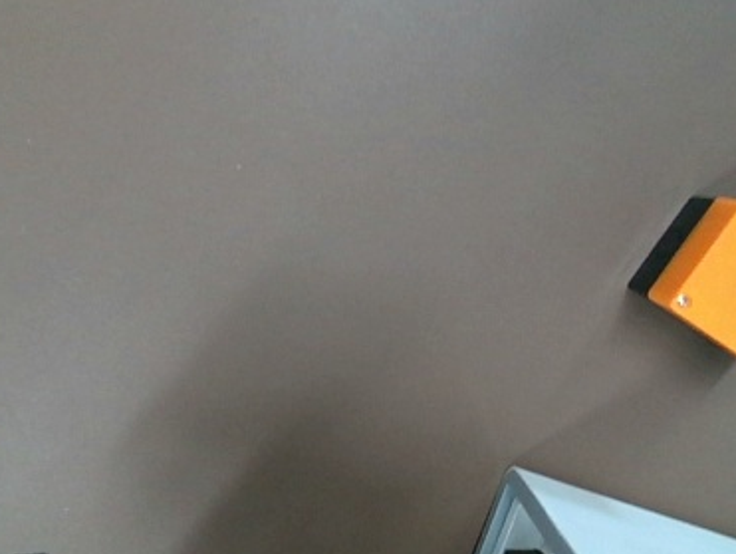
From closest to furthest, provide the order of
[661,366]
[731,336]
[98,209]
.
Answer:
[731,336], [98,209], [661,366]

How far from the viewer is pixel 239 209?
0.480m

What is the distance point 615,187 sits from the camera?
1.606ft

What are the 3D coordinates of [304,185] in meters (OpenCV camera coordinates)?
(-0.040, -0.057, 0.480)

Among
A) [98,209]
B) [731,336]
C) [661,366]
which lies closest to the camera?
[731,336]

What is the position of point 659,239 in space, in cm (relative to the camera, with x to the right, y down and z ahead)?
(18.4, -2.4, 49.6)

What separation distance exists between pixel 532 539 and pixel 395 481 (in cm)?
10.3

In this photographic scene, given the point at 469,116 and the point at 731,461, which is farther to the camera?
the point at 731,461

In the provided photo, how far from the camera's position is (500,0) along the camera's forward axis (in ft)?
1.531

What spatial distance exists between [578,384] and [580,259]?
0.273 feet

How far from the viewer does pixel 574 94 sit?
0.478 metres

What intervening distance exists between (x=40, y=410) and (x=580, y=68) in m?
0.407

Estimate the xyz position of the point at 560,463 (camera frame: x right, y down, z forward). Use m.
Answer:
(0.128, 0.125, 0.519)

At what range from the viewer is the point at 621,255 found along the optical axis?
19.56 inches

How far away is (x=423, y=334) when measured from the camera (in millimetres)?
500

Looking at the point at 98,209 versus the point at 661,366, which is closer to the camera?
the point at 98,209

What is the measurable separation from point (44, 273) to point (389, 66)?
25.3 cm

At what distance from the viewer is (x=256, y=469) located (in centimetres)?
51.0

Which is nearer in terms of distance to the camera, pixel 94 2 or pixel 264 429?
pixel 94 2

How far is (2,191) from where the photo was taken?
47.0 cm

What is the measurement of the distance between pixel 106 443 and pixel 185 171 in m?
0.188

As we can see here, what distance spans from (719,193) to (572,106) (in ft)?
0.359

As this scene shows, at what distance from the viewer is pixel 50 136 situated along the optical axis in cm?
46.6
